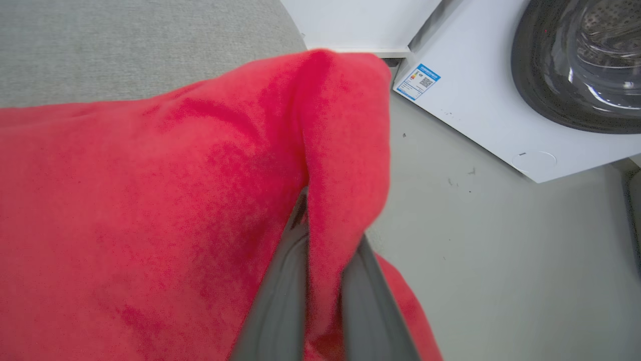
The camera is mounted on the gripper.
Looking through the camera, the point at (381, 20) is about 25 inches away.
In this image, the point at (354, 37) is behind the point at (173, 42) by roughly 19 inches.
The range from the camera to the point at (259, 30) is 9 inches.
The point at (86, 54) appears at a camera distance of 6 inches.
